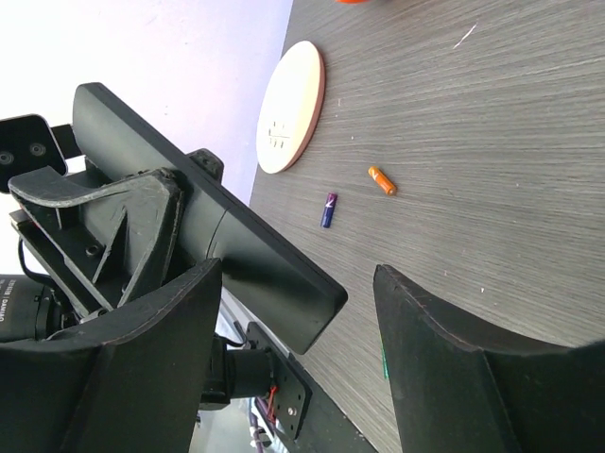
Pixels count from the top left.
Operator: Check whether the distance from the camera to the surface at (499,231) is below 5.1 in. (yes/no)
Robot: no
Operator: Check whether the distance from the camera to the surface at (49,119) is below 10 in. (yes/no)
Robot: no
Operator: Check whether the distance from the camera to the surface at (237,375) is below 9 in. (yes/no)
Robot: no
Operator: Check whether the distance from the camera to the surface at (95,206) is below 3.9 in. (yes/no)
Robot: no
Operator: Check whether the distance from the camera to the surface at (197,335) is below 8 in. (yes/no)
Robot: yes
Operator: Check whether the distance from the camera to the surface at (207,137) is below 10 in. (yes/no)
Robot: no
